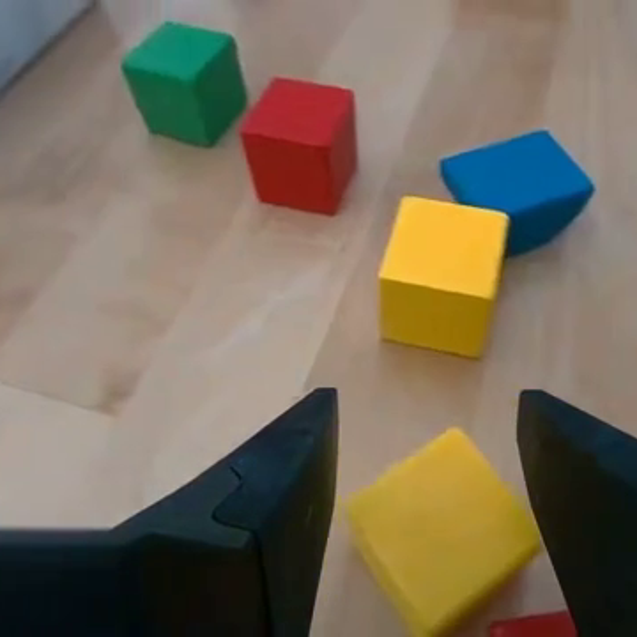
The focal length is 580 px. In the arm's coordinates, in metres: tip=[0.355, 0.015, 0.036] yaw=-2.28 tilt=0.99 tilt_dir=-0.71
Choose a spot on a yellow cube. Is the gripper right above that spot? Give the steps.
Yellow cube: pixel (439, 528)
Where the gripper would land: (422, 451)
Offset right in the image: about 0.003 m
Offset up in the image: about -0.016 m
Image right, in the arm's axes = (cos(yaw), sin(yaw)) = (cos(-2.28), sin(-2.28)) = (-0.651, -0.759)
Image up, in the arm's axes = (-sin(yaw), cos(yaw)) = (0.759, -0.651)
Move = offset right * image right + offset up * image up = 0.003 * (-0.651, -0.759) + (-0.016) * (0.759, -0.651) = (-0.014, 0.008) m
Target = tip + move = (0.355, 0.015) + (-0.014, 0.008) = (0.341, 0.023) m
Length of the move = sqrt((-0.014)^2 + 0.008^2) = 0.016 m
Lined up (within 0.02 m)? 0.016 < 0.02, so yes
